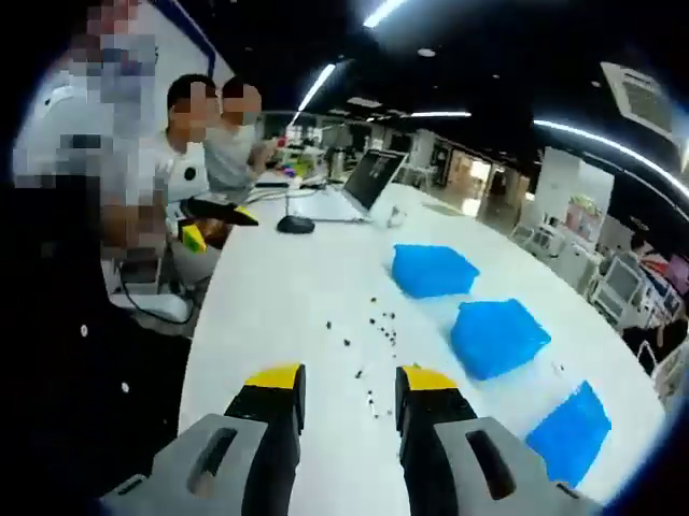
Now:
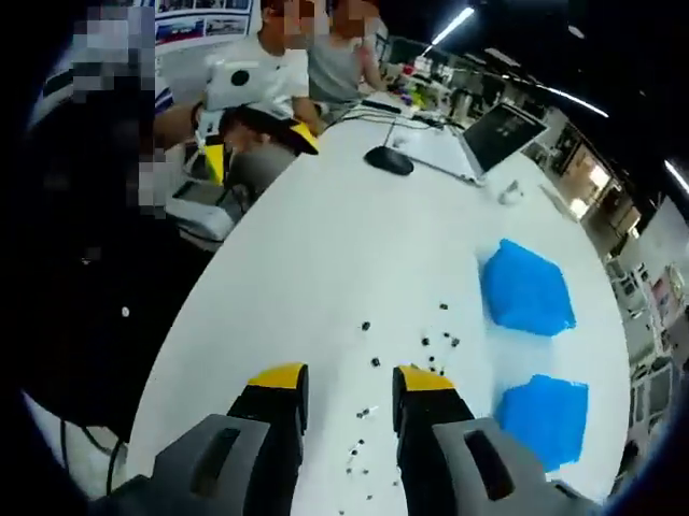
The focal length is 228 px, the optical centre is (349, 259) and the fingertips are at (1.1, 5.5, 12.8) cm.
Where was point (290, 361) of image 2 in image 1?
[284, 363]
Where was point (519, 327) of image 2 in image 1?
[437, 294]
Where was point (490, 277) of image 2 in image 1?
[397, 272]
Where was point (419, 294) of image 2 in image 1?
[353, 301]
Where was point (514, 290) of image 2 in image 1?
[416, 270]
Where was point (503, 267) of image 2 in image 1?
[403, 262]
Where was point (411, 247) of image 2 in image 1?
[335, 275]
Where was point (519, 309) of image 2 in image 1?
[428, 281]
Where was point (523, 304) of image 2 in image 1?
[430, 278]
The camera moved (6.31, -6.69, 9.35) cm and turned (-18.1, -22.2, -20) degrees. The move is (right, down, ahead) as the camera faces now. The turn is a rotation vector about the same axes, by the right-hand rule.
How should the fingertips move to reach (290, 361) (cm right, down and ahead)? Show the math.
Same point in image 1: (284, 363)
Lens distortion: small
With the camera's turn undone = (284, 363) rotated by (18.1, 22.2, 20) degrees = (359, 272)
Parallax in y = 272 - 361 = -89 px
Pixels from centre = 272 - 259 = 13 px
Depth = (focal length · move down - pixels from centre · move ahead) / parallax = (228 · (-6.69) - 13 · 9.35) / (-89) = (-1525.32 - 121.55) / (-89) = -1646.87 / (-89) = 18.5 cm
Right of the camera ≈ -5.3 cm
Down from the camera ≈ 9.2 cm
Offset = (right, down, depth) - fingertips = (-5.3, 9.2, 18.5) - (1.1, 5.5, 12.8) = (-6.4, 3.7, 5.7) cm
Is that point where the fingertips would close? no
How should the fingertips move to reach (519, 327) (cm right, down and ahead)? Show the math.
Same point in image 1: (437, 294)
Lens distortion: too large to triangulate
Estimated depth ≈ 24.1 cm
Right of the camera ≈ 23.6 cm
Down from the camera ≈ 9.4 cm
Offset = (right, down, depth) - fingertips = (23.6, 9.4, 24.1) - (1.1, 5.5, 12.8) = (22.5, 3.9, 11.3) cm
Is that point where the fingertips would close? no
